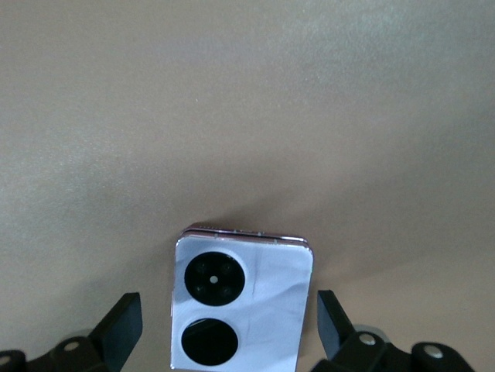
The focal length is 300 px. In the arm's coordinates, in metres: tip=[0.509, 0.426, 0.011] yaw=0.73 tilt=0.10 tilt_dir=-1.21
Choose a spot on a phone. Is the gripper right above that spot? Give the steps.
Phone: at (241, 286)
Going straight down, the gripper lands at: (229, 296)
Gap right in the picture: about 0.007 m
Gap up in the picture: about 0.010 m
Picture right, in the arm's axes = (cos(yaw), sin(yaw)) = (cos(0.73), sin(0.73)) = (0.745, 0.667)
Picture up, in the arm's axes = (-sin(yaw), cos(yaw)) = (-0.667, 0.745)
Move = gap right * picture right + gap up * picture up = 0.007 * (0.745, 0.667) + 0.010 * (-0.667, 0.745) = (-0.001, 0.012) m
Target = tip + move = (0.509, 0.426) + (-0.001, 0.012) = (0.508, 0.438) m
Length of the move = sqrt((-0.001)^2 + 0.012^2) = 0.012 m
Lined up (within 0.02 m)? 0.012 < 0.02, so yes
